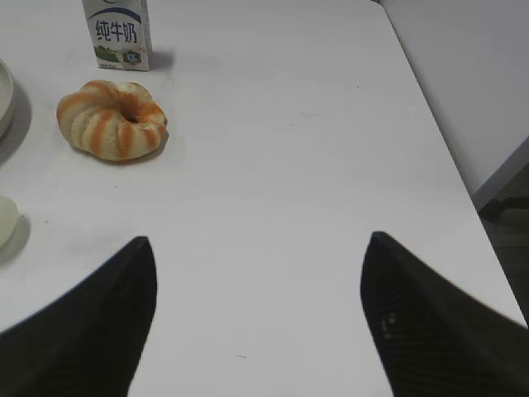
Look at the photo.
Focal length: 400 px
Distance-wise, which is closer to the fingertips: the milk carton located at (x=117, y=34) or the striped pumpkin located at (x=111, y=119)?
The striped pumpkin.
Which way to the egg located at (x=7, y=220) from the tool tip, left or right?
Left.
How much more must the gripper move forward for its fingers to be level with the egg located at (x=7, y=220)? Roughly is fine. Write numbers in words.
Twenty centimetres.
